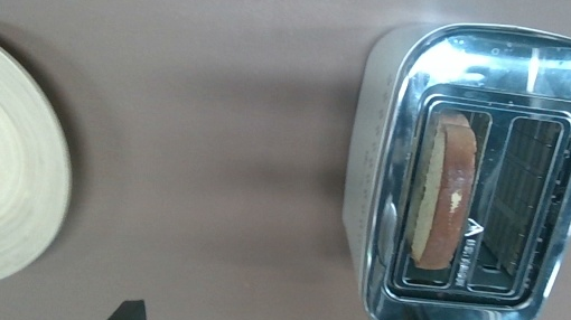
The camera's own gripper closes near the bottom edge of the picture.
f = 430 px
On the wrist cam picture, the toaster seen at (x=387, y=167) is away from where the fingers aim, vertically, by 0.03 metres up.
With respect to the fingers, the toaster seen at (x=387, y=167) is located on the right.
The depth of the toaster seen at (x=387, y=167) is 0.31 metres.
